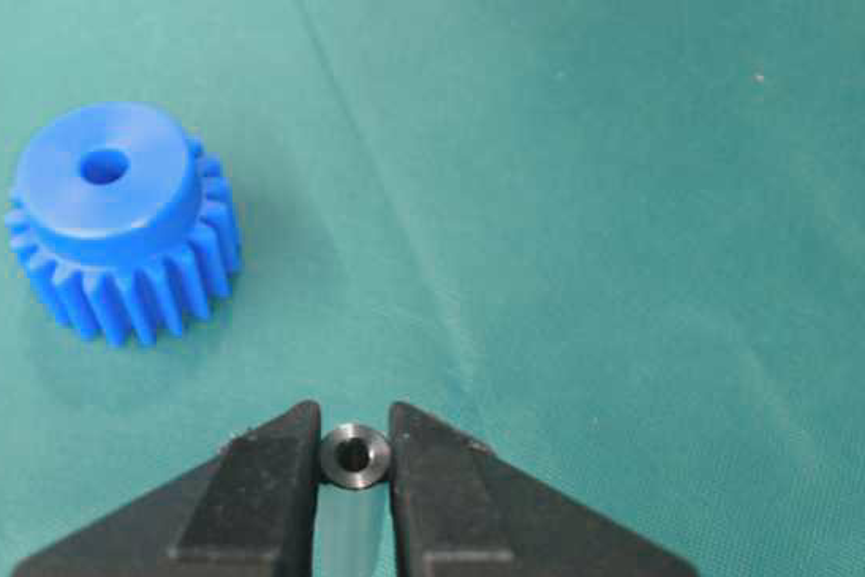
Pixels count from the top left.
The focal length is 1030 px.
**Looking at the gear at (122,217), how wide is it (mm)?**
Maybe 63 mm.

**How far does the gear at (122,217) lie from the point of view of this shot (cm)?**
About 27.6 cm.

